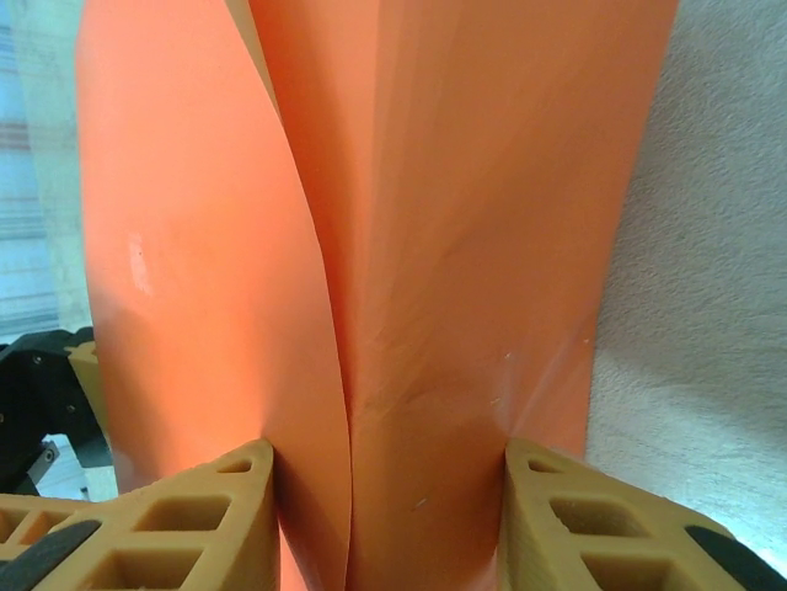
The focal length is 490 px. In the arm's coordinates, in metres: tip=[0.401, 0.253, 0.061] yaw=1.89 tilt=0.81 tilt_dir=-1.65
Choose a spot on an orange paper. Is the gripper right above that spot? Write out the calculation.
Orange paper: pixel (462, 134)
Going straight down, the gripper lands at: (394, 467)
Offset right in the picture ≈ 0.021 m
Offset up in the picture ≈ 0.060 m
Picture right, in the arm's axes = (cos(yaw), sin(yaw)) = (cos(1.89), sin(1.89)) = (-0.314, 0.949)
Picture up, in the arm's axes = (-sin(yaw), cos(yaw)) = (-0.949, -0.314)
Move = offset right · picture right + offset up · picture up = 0.021 · (-0.314, 0.949) + 0.060 · (-0.949, -0.314) = (-0.064, 0.001) m
New position = tip + move = (0.401, 0.253) + (-0.064, 0.001) = (0.337, 0.254) m
Distance to move = √((-0.064)² + 0.001²) = 0.064 m
Lined up (within 0.02 m)? 0.064 ≥ 0.02, so no
